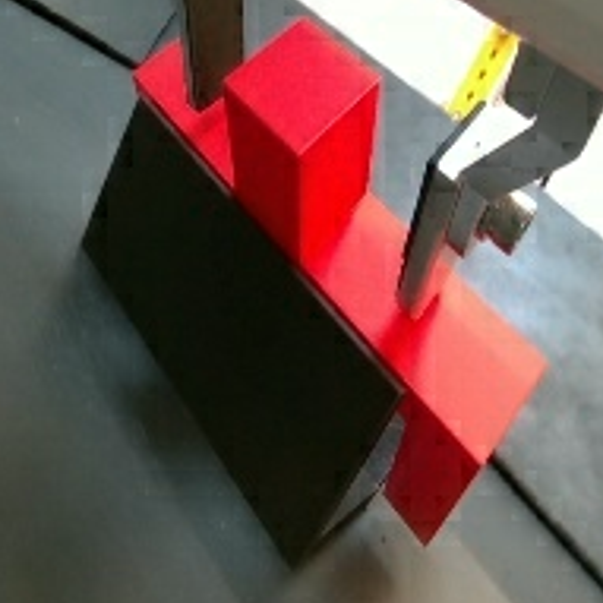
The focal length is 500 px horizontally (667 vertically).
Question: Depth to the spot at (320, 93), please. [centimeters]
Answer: 12.7 centimeters

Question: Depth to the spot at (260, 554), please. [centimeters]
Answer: 13.3 centimeters

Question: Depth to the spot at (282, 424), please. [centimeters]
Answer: 14.1 centimeters

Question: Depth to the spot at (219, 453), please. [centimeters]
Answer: 15.1 centimeters

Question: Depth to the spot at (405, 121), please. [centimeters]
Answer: 47.3 centimeters

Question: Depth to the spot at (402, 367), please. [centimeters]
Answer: 13.1 centimeters

